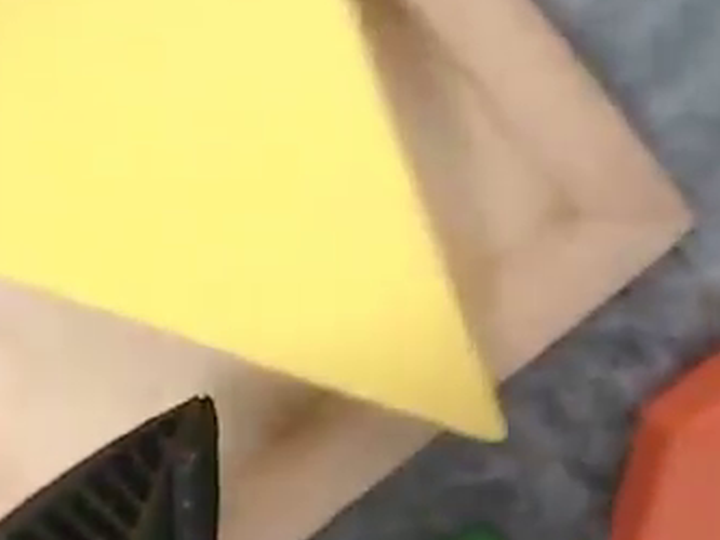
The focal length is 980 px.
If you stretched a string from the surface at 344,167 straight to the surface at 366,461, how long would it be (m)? Roughly 0.04 metres
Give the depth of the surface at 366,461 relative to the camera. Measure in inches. Roughly 5 inches
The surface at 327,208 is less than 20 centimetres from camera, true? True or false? True
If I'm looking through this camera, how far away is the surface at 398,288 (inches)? Roughly 4 inches
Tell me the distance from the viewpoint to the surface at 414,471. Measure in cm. Roughly 14 centimetres
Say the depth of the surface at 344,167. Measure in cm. Roughly 11 centimetres
